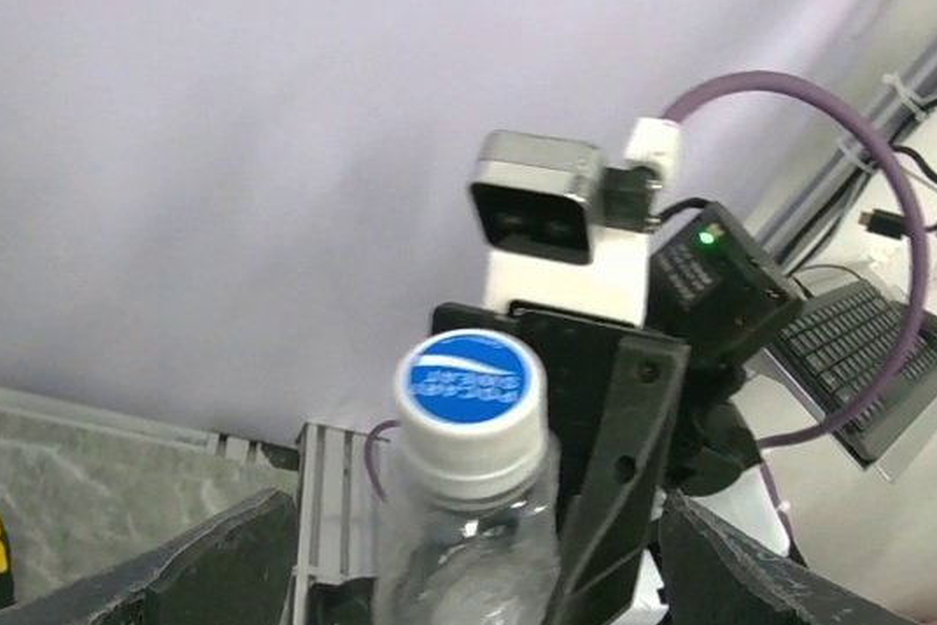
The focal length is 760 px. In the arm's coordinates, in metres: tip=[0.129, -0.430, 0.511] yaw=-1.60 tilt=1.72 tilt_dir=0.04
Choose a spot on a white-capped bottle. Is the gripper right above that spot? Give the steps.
White-capped bottle: pixel (468, 554)
Spot straight below the gripper: (473, 509)
Gap right in the image ≈ 0.007 m
Gap up in the image ≈ 0.005 m (measured in the arm's xy plane; from this camera angle, the point appears below the landing spot)
Image right, in the arm's axes = (cos(yaw), sin(yaw)) = (cos(-1.60), sin(-1.60)) = (-0.029, -1.000)
Image up, in the arm's axes = (-sin(yaw), cos(yaw)) = (1.000, -0.029)
Move = gap right · image right + gap up · image up = 0.007 · (-0.029, -1.000) + 0.005 · (1.000, -0.029) = (0.005, -0.007) m
Goal = tip + move = (0.129, -0.430) + (0.005, -0.007) = (0.134, -0.437) m
Length of the move = √(0.005² + (-0.007)²) = 0.009 m
Lined up (within 0.02 m)? 0.009 < 0.02, so yes
